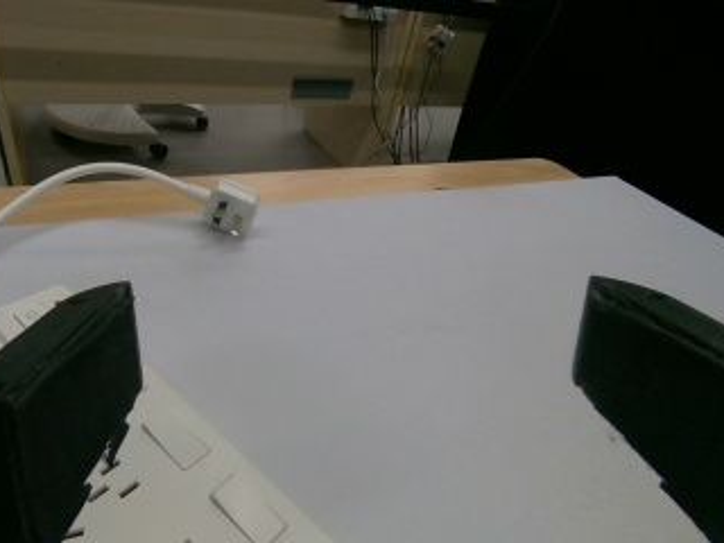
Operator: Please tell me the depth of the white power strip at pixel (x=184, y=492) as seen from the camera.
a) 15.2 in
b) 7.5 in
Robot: b
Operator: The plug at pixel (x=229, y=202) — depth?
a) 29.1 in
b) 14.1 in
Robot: b
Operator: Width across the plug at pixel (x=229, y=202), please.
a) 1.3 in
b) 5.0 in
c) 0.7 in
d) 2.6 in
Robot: a
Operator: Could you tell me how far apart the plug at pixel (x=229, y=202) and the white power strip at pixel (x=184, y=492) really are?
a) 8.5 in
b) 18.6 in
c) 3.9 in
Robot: a
